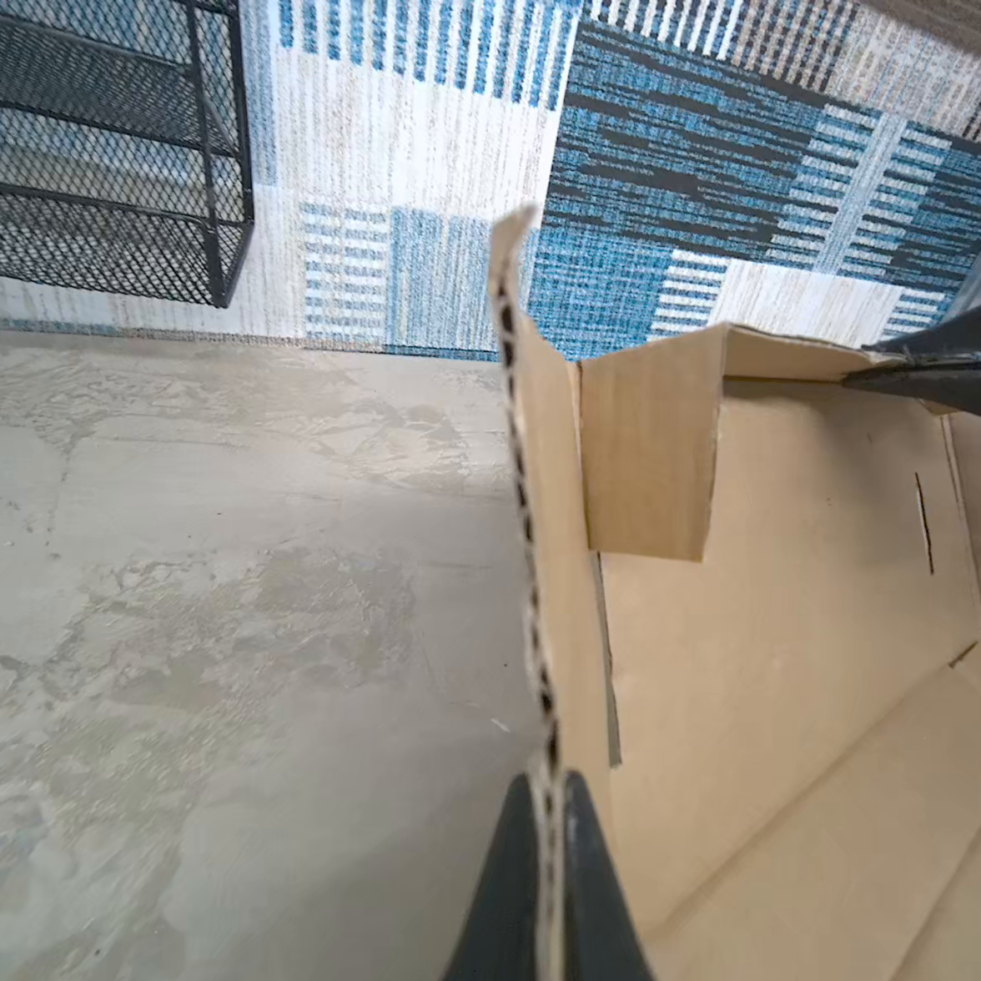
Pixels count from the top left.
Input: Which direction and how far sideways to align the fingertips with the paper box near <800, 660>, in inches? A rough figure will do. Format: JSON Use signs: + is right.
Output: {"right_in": 4}
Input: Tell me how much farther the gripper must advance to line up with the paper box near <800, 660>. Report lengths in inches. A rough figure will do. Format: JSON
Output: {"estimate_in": 4}
